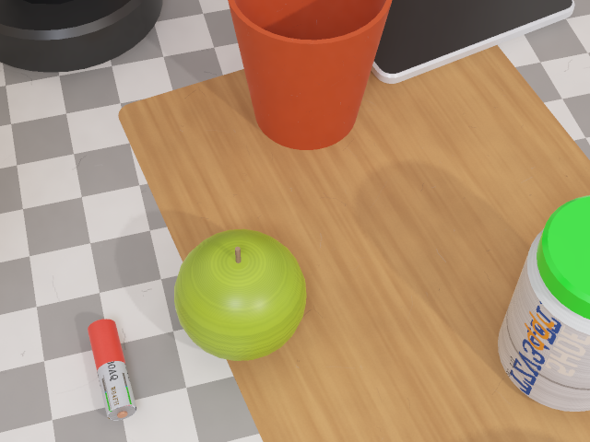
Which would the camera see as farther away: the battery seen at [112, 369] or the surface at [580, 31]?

the surface at [580, 31]

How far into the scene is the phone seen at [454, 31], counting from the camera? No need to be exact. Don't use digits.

twenty-four inches

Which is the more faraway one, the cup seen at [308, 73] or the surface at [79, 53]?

the surface at [79, 53]

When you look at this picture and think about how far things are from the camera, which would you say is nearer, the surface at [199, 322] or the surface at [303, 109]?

the surface at [199, 322]

